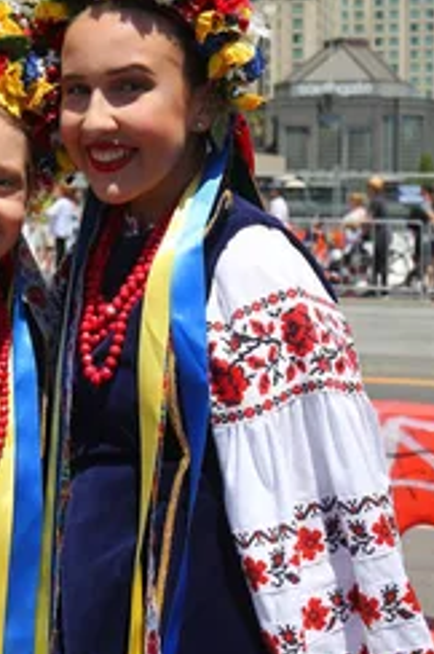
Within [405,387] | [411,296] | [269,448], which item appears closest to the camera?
[269,448]

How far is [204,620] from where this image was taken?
199cm

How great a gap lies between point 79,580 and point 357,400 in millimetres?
508

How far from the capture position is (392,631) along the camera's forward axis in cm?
201

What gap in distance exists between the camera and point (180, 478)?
6.48 feet

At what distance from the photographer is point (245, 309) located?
1.99 m

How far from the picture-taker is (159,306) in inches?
77.6

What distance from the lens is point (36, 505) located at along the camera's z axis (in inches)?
81.1

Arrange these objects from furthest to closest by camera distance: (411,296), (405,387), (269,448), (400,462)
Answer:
(411,296) → (405,387) → (400,462) → (269,448)

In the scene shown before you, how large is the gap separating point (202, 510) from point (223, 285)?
341 millimetres

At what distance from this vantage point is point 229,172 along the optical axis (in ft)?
7.04

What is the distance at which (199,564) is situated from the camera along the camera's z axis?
1.99 m

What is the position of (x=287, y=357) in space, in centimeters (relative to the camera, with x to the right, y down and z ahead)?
(10, 4, 197)

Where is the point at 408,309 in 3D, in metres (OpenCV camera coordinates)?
(2.53, -0.25, 17.77)

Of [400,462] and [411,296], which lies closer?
[400,462]

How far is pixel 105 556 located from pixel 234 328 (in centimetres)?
40

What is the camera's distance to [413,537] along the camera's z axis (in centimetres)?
647

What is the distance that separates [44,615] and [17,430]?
29 centimetres

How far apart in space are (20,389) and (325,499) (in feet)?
1.65

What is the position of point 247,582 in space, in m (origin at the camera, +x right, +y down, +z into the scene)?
(0.04, 0.37, 1.98)

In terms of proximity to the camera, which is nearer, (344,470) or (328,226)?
(344,470)

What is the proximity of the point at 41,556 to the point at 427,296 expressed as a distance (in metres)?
17.8

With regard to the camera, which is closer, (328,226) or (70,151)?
(70,151)
